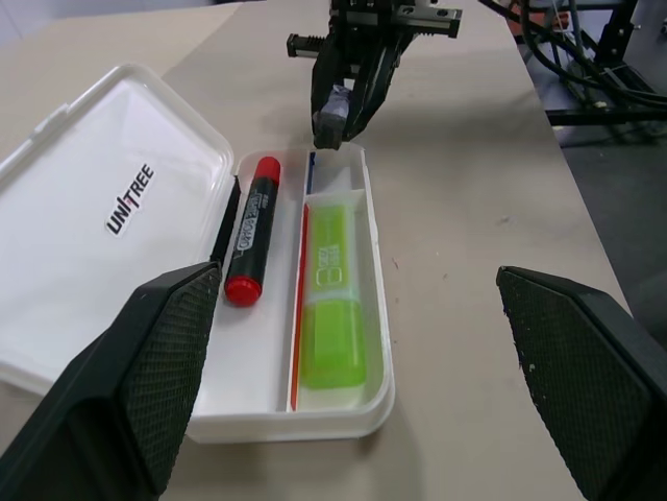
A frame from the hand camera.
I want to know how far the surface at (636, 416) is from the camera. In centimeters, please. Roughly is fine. 6 centimeters
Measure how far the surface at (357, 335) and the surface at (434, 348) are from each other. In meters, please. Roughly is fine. 0.03 meters
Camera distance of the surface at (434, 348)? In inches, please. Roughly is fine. 7 inches
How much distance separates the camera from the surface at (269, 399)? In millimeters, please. 167 millimeters
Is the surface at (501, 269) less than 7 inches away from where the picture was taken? yes
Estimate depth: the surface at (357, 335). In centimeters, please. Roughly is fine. 18 centimeters
